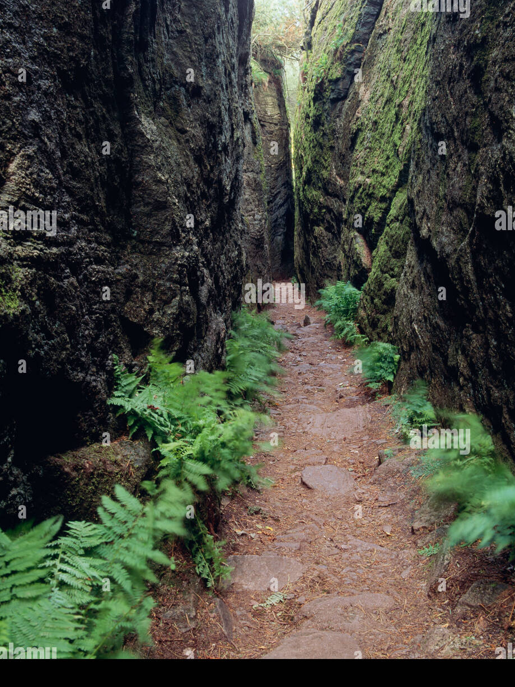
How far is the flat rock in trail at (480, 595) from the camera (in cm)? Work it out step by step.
Opposite edges: (458, 603), (509, 586)
True size ≈ 37.8 cm
Apparent size = √((509 - 458)² + (603 - 586)²) = 54 px
Focal length ≈ 440 px
Depth = focal length × true size / apparent size = 440 × 37.8 / 54 = 308.0 cm
